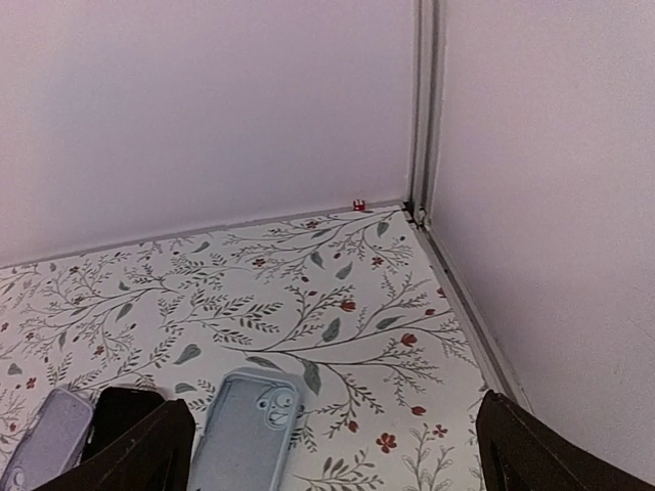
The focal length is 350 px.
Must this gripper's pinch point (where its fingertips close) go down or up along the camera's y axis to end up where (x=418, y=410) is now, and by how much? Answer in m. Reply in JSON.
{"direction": "down", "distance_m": 0.089}

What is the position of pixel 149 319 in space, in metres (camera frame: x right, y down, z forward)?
(-0.204, 0.087, 0.357)

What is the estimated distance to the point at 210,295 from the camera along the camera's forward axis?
0.383 meters

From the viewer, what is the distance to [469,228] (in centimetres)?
39.6

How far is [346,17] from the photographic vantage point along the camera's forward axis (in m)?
0.350

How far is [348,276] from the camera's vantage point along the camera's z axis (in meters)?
0.392

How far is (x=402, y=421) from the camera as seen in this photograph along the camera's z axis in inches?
10.26

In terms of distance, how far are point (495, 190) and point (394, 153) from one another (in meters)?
0.186

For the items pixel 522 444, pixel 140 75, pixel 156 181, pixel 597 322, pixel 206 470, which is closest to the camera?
pixel 522 444

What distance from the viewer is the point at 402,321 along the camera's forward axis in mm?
339

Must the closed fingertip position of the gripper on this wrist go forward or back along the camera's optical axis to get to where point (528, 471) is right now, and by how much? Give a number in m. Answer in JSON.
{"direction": "back", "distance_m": 0.032}

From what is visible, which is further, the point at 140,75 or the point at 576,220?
the point at 140,75

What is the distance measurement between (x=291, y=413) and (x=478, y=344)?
0.630ft

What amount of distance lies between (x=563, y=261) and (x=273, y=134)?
0.360 meters

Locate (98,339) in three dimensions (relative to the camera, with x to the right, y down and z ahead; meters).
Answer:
(-0.268, 0.111, 0.336)

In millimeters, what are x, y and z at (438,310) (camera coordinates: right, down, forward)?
(113, 69, 346)

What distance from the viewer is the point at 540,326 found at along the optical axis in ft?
0.879

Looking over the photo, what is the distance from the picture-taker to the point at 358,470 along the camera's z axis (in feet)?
0.760

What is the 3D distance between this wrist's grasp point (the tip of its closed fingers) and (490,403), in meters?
0.046

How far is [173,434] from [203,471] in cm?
20.7

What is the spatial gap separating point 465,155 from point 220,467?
1.323 feet

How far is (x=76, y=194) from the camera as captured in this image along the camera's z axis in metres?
0.423

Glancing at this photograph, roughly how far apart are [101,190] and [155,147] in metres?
0.114

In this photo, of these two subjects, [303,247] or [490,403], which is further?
[303,247]

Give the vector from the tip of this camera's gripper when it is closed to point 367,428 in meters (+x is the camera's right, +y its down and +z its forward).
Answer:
(0.031, 0.099, 0.166)

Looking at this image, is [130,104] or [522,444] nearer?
[522,444]

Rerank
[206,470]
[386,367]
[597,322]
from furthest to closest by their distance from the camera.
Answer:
[386,367]
[206,470]
[597,322]
